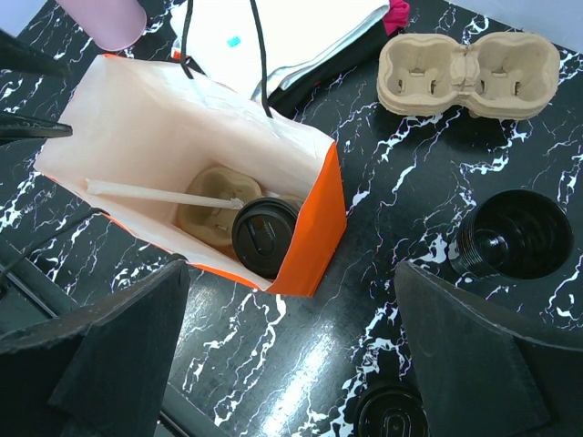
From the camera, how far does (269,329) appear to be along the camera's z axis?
47.8 cm

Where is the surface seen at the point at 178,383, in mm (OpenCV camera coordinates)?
(-157, 219, 480)

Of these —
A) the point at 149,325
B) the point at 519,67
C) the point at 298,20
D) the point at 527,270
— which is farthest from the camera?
the point at 298,20

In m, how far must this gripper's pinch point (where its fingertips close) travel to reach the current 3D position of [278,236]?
0.214

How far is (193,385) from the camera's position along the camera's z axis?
0.476 metres

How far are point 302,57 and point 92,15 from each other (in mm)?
344

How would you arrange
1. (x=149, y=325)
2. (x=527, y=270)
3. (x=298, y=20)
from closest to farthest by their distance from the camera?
(x=149, y=325) → (x=527, y=270) → (x=298, y=20)

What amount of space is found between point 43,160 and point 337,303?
1.169 feet

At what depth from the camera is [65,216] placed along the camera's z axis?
0.567 metres

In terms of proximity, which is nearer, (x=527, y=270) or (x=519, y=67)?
(x=527, y=270)

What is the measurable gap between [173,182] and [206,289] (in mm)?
157

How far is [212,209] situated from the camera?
505 mm

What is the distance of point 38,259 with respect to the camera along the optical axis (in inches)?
21.92

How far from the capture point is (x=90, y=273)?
53.7 cm

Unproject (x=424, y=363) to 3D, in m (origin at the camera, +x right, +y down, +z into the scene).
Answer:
(0.042, 0.046, 0.116)

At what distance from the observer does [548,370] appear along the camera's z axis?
2.34 inches

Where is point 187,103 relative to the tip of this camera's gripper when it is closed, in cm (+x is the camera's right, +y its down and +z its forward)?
(-9.7, -12.8, 17.5)

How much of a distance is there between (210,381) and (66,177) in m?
0.322

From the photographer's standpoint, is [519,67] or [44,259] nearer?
[519,67]

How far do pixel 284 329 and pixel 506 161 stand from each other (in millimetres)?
377

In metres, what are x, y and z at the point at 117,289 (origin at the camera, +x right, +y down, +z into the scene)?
(-0.262, 0.100, 0.524)

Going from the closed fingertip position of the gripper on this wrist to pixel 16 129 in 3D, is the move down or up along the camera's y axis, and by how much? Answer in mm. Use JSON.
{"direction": "up", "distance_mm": 75}

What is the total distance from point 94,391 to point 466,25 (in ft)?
2.127

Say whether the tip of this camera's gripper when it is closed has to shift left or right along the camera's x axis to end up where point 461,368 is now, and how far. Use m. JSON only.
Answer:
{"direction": "right", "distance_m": 0.044}

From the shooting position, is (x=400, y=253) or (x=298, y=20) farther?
(x=298, y=20)

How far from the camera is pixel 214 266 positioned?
24.2cm

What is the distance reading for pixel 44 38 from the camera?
2.175 ft
